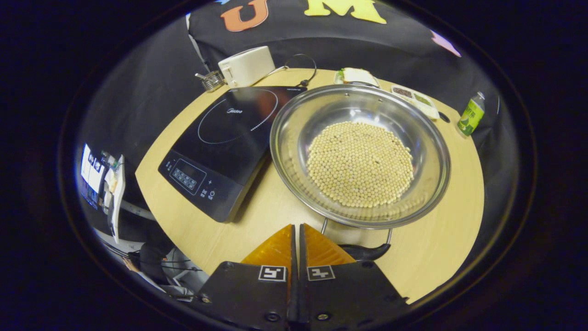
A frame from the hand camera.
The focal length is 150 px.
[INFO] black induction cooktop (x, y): (225,142)
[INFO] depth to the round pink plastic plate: Round pink plastic plate not found
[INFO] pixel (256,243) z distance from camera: 18.5 cm
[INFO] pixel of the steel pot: (294,151)
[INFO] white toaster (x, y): (245,65)
